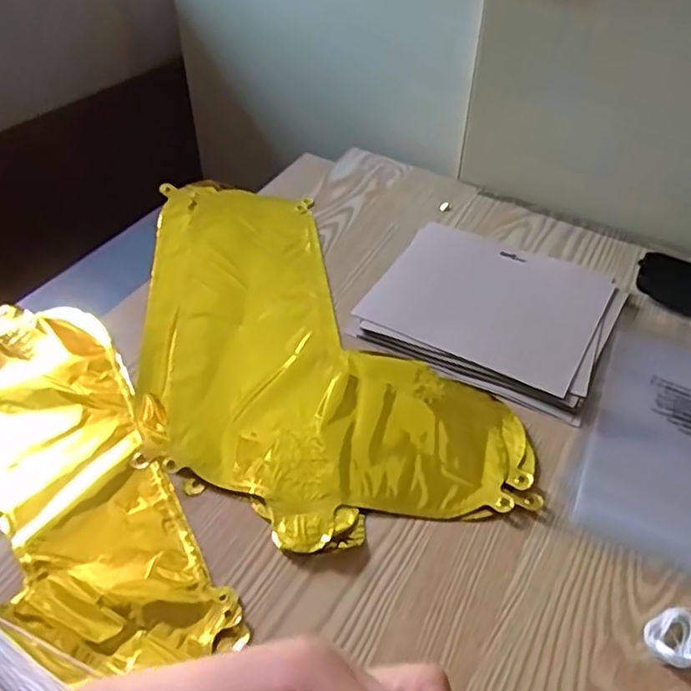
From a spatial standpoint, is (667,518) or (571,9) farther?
(571,9)

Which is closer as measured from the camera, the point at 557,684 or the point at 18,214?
the point at 557,684

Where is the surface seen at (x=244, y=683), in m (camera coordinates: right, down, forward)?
(-0.029, 0.096, 0.182)

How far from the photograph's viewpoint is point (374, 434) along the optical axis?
484 millimetres

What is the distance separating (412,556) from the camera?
42.0cm

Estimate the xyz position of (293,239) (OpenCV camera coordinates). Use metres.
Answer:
(-0.055, -0.110, 0.668)

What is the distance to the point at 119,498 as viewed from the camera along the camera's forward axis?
1.446ft

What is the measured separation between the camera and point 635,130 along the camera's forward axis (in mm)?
686

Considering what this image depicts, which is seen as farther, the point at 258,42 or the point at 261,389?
the point at 258,42

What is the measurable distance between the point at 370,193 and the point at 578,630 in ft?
1.685

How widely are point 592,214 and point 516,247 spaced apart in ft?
0.427

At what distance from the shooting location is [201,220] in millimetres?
670

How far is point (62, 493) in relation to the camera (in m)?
0.442

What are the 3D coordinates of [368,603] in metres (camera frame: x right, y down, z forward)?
(0.014, 0.160, 0.395)

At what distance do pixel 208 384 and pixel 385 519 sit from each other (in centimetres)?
18.1

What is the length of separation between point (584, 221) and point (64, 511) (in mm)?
592

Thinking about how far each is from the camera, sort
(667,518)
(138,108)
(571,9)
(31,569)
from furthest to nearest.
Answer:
(138,108)
(571,9)
(667,518)
(31,569)

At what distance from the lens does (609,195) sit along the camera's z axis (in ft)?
2.372

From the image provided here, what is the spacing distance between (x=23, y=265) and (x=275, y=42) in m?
0.574

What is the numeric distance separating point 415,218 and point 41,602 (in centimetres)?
50.3

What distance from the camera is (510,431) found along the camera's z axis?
0.491 meters

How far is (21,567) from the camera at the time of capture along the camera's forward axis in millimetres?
403

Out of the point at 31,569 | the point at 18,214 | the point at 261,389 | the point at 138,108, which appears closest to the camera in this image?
the point at 31,569
